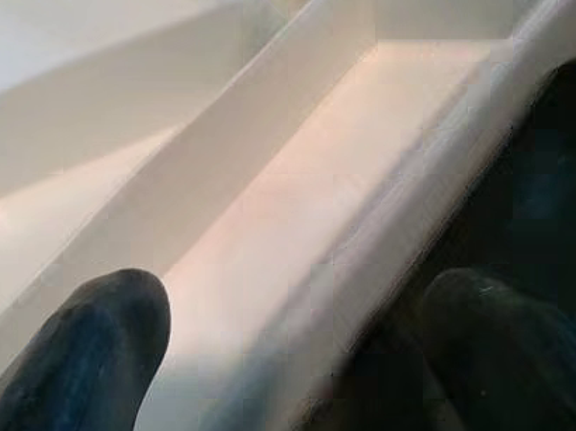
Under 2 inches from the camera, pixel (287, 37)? No
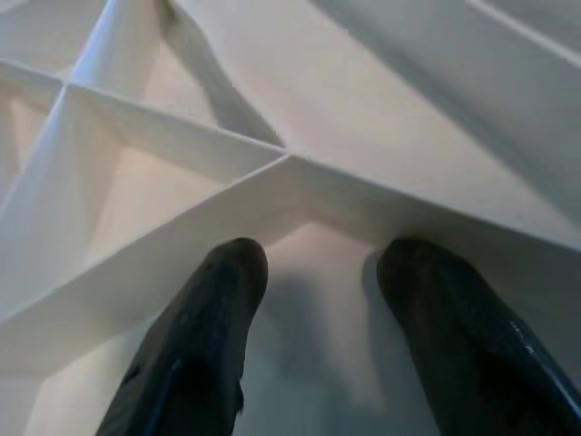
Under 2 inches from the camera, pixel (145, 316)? No
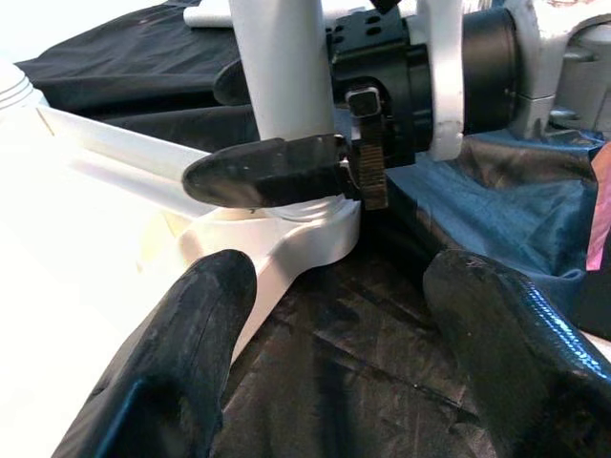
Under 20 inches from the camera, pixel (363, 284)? Yes
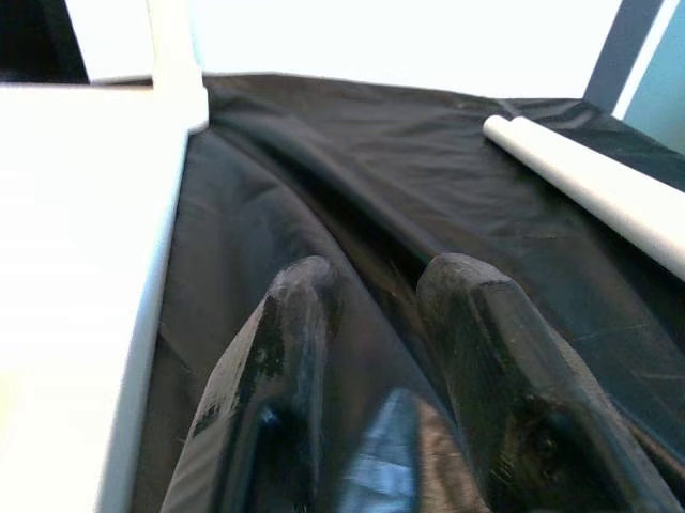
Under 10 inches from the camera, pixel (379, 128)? No
